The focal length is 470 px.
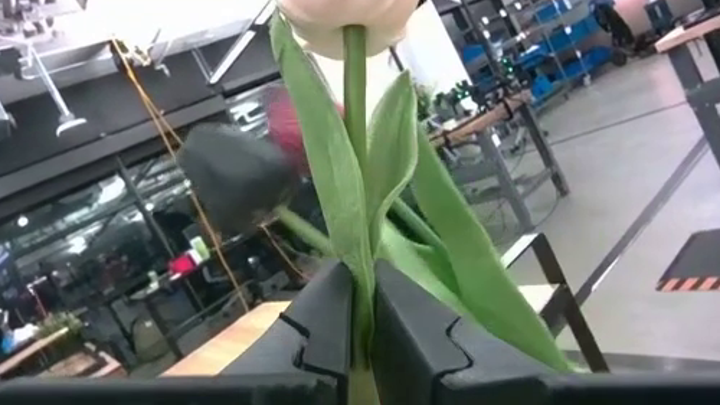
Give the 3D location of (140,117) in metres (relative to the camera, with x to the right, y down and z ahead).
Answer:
(-2.162, -0.838, 4.431)

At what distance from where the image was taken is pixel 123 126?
4.335 meters

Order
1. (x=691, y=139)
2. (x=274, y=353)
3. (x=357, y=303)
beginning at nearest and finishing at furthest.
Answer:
(x=274, y=353) < (x=357, y=303) < (x=691, y=139)

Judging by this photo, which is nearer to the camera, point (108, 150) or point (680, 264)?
point (680, 264)

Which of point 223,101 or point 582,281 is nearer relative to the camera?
point 582,281

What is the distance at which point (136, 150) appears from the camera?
4386 mm

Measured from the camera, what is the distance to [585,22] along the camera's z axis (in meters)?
5.014

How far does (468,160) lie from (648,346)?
1996mm

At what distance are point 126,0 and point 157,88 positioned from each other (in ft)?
4.354

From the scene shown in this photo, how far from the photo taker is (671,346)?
1.600 m

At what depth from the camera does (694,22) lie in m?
2.242

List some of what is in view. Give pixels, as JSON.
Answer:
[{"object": "dark maroon tulip", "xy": [232, 170]}]

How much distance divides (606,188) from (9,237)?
466.0 cm

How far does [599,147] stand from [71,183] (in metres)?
4.620

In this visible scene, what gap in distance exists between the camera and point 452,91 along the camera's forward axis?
3559mm

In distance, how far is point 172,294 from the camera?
3.871 m

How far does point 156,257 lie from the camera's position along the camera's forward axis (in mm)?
4224

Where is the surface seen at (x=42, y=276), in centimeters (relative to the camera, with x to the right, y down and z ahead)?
(-270.8, 62.6, 375.9)
